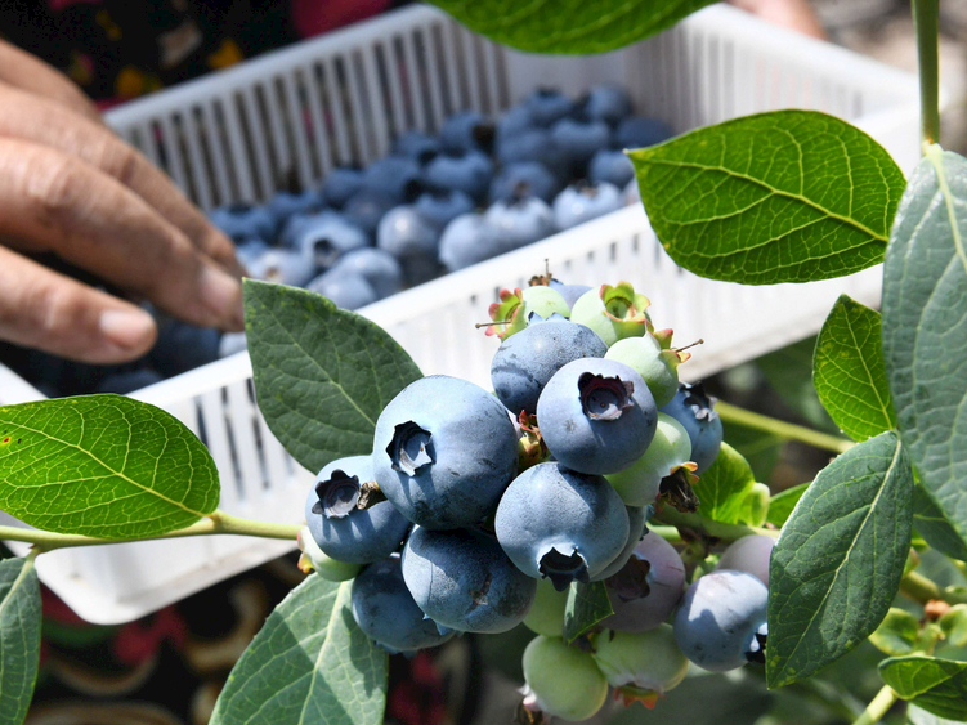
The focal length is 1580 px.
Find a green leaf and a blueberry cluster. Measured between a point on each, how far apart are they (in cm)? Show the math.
Green leaf: pixel (771, 197), depth ≈ 18.1 cm
Blueberry cluster: pixel (546, 505), depth ≈ 17.3 cm
Offset in the image plane ≈ 4.4 cm
Depth offset = 18.1 − 17.3 = 0.8 cm
Total distance = √(offset in the image plane² + depth offset²) = √(4.4² + 0.8²) = 4.5 cm
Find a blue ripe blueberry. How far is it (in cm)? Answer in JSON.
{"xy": [444, 452], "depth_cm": 17.5}
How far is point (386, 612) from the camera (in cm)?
19.1
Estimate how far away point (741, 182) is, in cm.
17.9
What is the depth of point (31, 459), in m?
0.193
